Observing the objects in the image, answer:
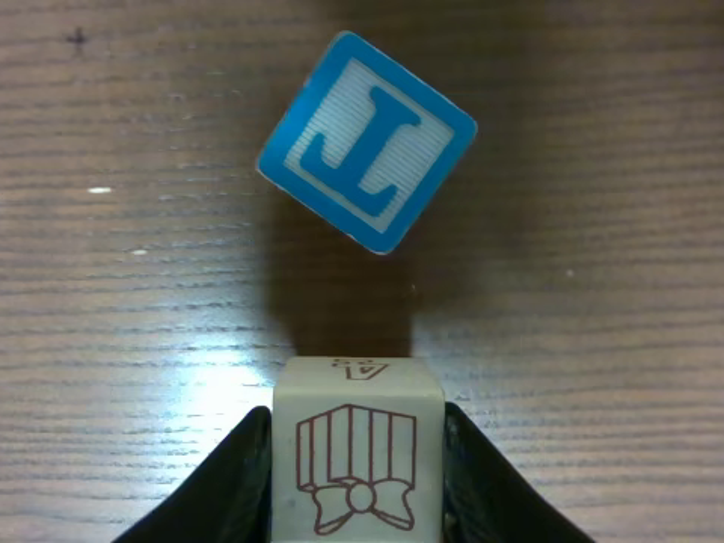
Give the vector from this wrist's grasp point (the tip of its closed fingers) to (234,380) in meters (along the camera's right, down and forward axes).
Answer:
(-0.030, -0.006, 0.030)

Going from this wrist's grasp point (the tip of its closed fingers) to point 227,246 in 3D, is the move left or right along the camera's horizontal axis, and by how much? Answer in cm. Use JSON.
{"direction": "left", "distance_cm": 3.0}

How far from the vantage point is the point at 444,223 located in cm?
12.0

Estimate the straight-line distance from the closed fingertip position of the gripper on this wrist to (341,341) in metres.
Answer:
0.034

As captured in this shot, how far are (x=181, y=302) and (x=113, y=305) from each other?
18 mm

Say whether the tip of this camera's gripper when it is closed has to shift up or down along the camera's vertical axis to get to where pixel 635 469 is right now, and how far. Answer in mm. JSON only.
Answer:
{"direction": "down", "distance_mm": 18}

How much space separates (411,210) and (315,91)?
27 millimetres

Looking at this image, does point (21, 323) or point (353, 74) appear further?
point (21, 323)

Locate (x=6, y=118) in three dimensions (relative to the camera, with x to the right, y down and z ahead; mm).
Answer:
(-86, -37, 115)

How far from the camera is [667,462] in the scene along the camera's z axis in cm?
13.0

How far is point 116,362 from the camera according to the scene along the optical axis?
4.89 inches

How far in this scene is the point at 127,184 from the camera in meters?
0.118

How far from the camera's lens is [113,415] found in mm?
126

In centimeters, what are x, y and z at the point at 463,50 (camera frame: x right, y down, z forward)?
(2.4, -5.2, 11.4)

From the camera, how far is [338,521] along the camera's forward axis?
0.087 m

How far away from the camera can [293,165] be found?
88mm

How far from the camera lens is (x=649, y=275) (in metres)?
0.123

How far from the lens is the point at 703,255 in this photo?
12.2cm

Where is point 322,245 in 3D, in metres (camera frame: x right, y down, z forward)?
(-0.010, -0.007, 0.120)

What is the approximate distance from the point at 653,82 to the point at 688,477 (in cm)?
10.1

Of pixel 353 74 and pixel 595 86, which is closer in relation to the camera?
pixel 353 74

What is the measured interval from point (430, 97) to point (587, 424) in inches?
3.71

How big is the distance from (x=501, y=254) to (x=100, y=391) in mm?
109

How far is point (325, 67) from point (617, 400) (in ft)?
0.356

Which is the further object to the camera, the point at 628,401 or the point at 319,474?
the point at 628,401
